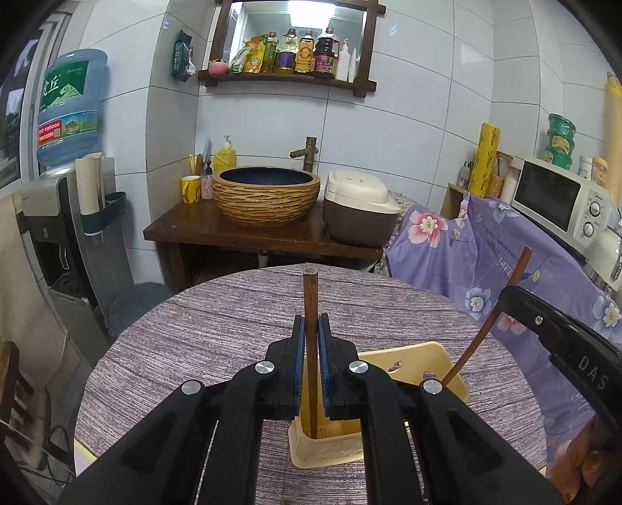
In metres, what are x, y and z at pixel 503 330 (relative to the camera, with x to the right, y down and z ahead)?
(0.641, 0.232, 0.581)

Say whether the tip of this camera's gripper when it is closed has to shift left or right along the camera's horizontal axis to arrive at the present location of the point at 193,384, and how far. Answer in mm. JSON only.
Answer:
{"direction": "left", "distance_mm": 38}

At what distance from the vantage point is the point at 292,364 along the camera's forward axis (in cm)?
8.0

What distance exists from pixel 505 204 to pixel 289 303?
0.964 metres

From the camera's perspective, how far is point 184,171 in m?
0.893

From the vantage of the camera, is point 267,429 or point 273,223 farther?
point 273,223

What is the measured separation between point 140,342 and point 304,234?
1.793 feet

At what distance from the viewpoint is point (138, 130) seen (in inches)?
21.19

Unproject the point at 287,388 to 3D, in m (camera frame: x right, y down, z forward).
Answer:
(-0.008, 0.041, 0.069)

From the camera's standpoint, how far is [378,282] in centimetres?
54.5

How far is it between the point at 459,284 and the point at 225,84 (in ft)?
4.217

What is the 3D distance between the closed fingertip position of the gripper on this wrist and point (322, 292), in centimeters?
37.0

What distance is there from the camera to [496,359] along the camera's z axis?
34.6 cm

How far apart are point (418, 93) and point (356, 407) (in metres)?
1.250

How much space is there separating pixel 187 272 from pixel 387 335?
0.710 m

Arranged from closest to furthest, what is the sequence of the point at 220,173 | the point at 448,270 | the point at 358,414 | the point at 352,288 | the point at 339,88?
the point at 358,414, the point at 352,288, the point at 448,270, the point at 220,173, the point at 339,88

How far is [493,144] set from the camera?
74.8 cm

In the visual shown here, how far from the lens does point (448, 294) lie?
2.273ft

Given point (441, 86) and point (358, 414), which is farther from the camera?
point (441, 86)

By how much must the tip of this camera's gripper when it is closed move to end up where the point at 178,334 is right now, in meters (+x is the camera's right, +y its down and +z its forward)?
(-0.225, 0.089, 0.214)

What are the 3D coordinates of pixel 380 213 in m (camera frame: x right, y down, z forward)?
(0.192, -0.133, 0.633)

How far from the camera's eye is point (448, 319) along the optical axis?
0.448 m

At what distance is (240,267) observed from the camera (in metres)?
0.968

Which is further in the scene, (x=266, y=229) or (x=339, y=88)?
(x=339, y=88)

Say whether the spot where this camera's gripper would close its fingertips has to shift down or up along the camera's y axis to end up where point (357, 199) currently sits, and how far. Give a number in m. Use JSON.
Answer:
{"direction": "up", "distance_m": 0.201}

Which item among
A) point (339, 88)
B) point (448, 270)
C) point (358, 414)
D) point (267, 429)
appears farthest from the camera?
point (339, 88)

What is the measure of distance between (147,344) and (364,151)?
3.543 ft
